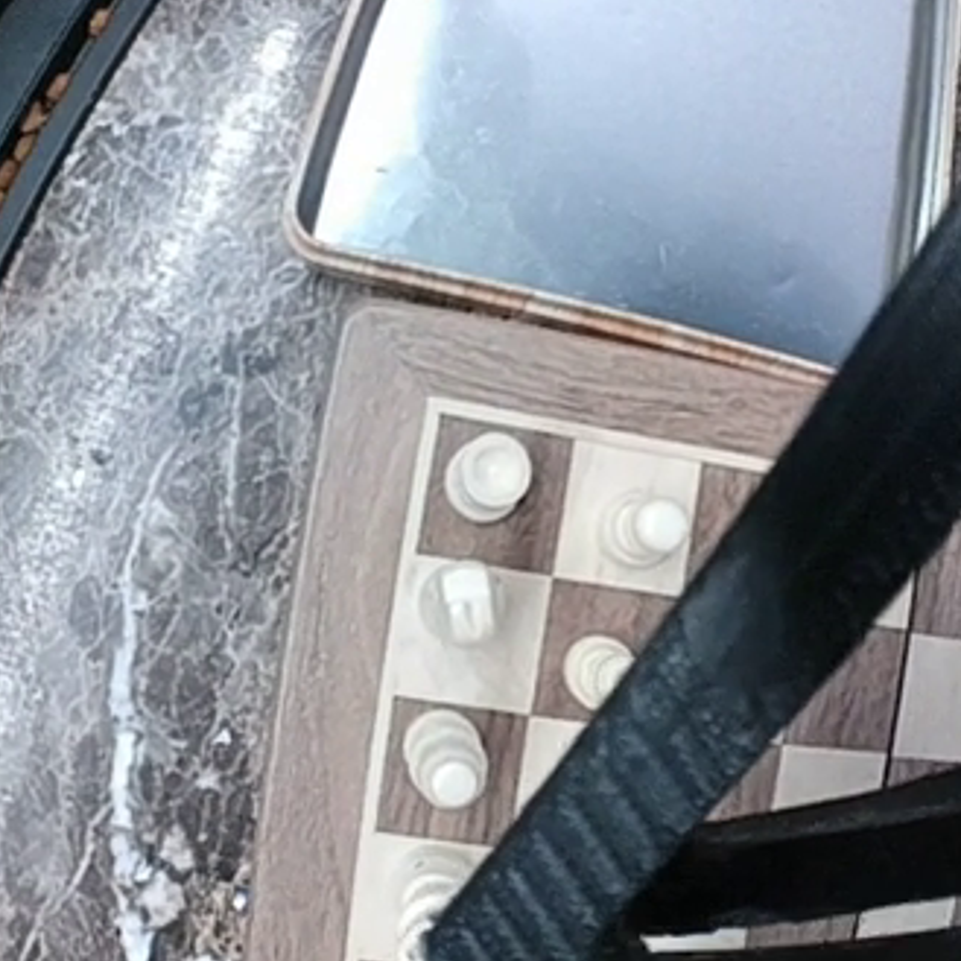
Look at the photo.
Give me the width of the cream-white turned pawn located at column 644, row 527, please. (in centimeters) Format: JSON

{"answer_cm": 1.8}

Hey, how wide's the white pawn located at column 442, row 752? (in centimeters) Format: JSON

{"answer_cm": 1.8}

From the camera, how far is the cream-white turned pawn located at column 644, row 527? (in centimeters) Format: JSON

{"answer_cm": 22.0}

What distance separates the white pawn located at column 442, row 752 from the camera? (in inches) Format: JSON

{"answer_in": 8.2}

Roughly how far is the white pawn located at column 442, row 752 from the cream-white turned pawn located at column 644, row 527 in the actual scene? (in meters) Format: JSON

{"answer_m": 0.066}

